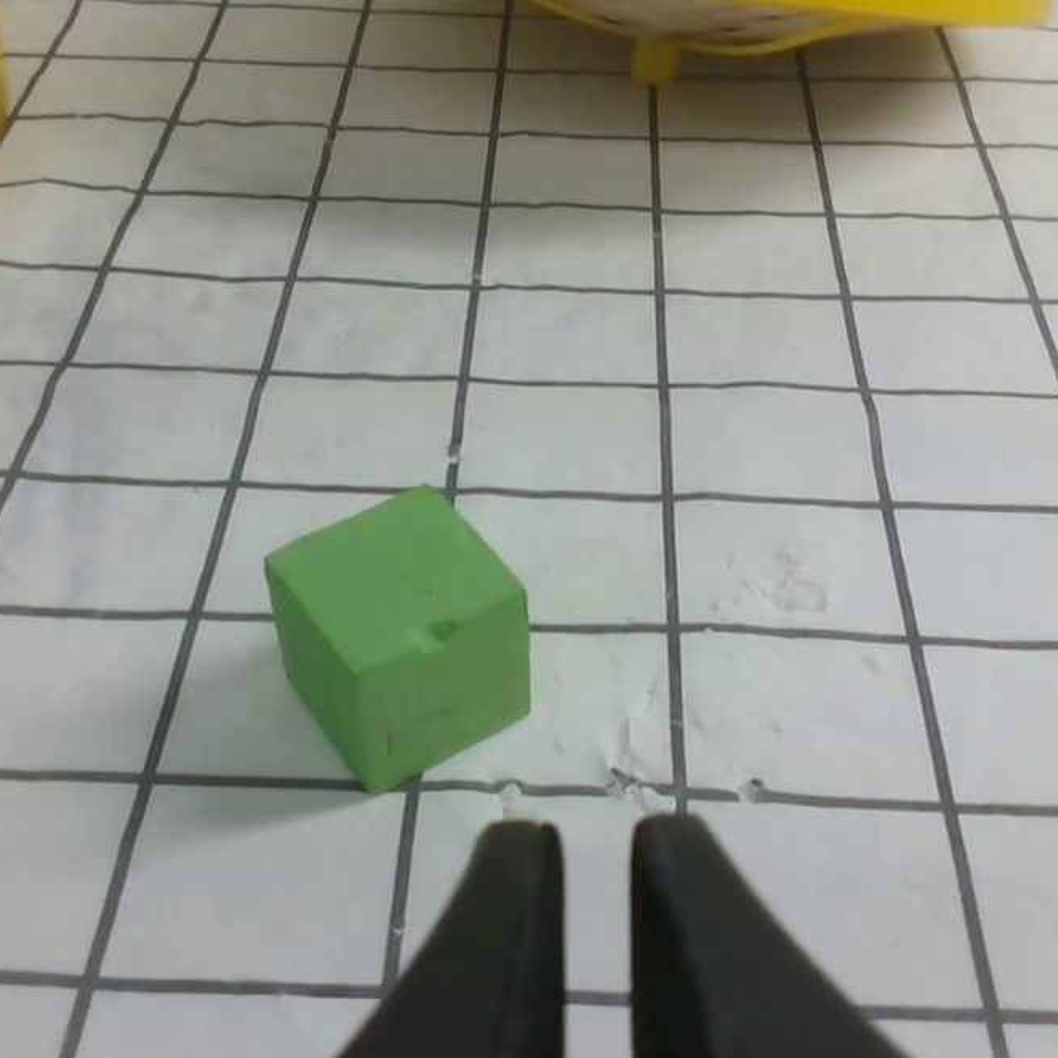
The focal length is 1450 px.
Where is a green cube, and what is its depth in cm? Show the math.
Location: (402, 636)
Endpoints: (342, 518), (467, 747)
Size in the image = sqrt((467 - 342)^2 + (747 - 518)^2) = 261 px
Physical size ≈ 4.8 cm
Distance = focal length * physical size / size in the image = 1450 * 4.8 / 261 = 26.7 cm
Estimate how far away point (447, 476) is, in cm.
32.7
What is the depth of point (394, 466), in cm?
32.9
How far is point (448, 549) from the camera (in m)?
0.258
